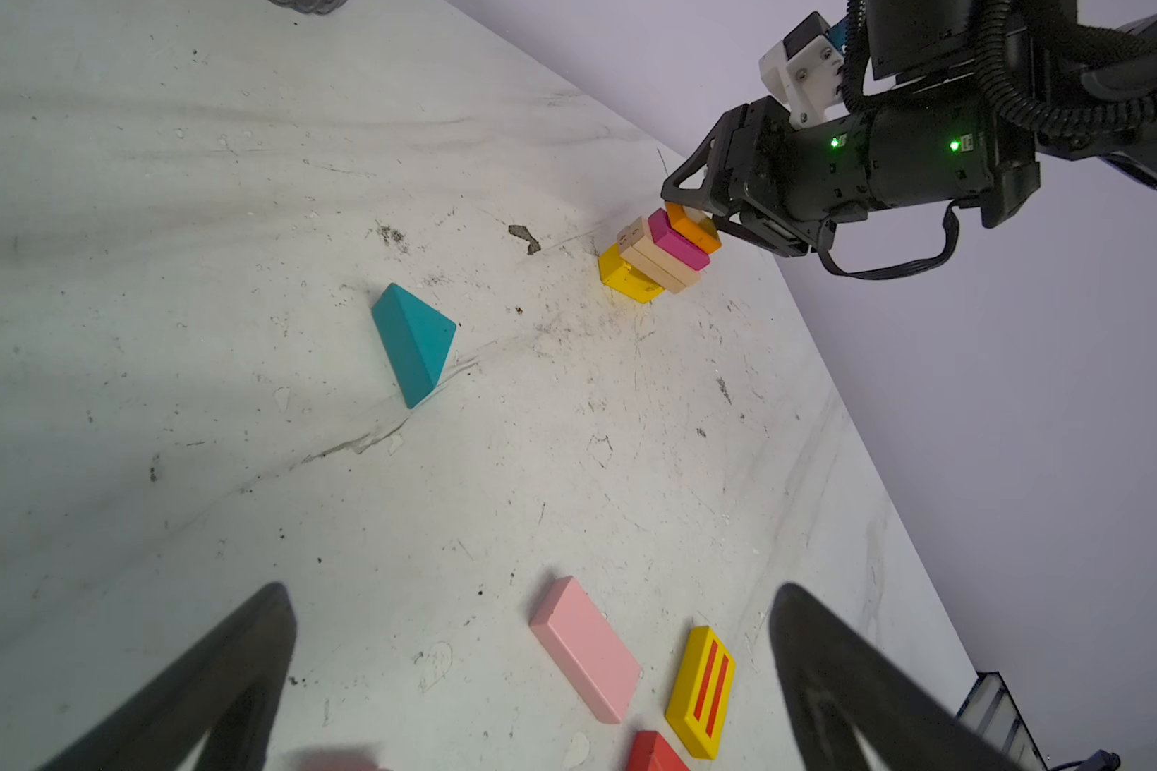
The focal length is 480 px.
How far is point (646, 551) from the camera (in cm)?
31.6
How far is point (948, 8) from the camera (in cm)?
22.4
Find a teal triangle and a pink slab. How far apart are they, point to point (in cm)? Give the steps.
Teal triangle: pixel (415, 328), depth ≈ 24.4 cm
Pink slab: pixel (570, 625), depth ≈ 23.9 cm
Gap across the image ≈ 16.0 cm
Depth gap = 24.4 - 23.9 = 0.5 cm
Straight-line distance = sqrt(gap across the image^2 + depth gap^2) = sqrt(16.0^2 + 0.5^2) = 16.0 cm
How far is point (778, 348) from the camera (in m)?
0.635
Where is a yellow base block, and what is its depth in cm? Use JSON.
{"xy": [697, 710], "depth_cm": 26.5}
